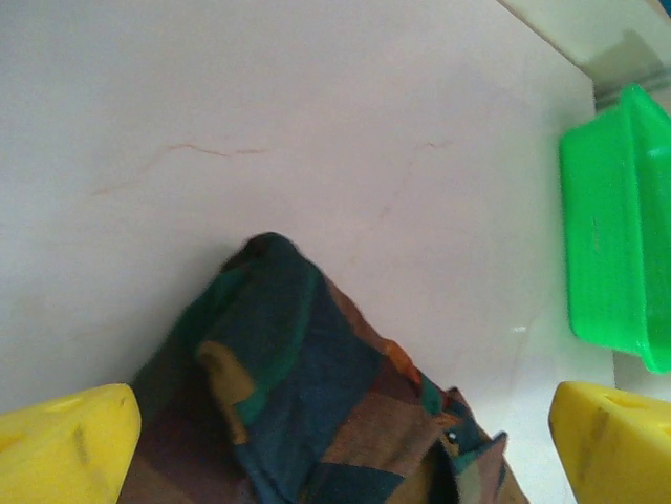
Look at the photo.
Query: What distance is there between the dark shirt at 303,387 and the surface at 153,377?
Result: 8 centimeters
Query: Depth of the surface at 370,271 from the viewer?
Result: 35 centimeters
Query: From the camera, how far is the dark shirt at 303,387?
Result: 24 centimeters
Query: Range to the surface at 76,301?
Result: 21 centimeters
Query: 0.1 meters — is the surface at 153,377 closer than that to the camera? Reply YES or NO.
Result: NO
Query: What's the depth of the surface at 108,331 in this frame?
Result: 22 centimeters
